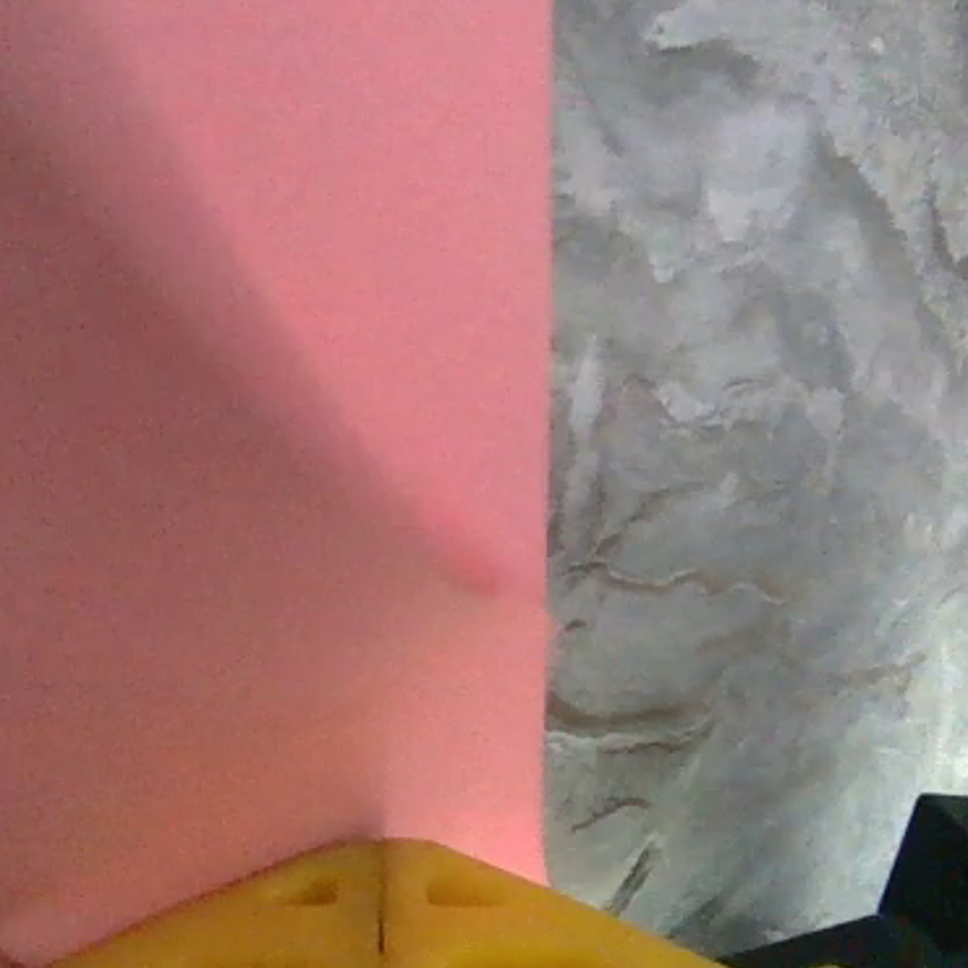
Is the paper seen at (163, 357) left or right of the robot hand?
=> Should be left.
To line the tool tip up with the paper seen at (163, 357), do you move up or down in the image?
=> Up, in the camera frame.
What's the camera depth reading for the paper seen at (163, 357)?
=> About 0.066 meters.
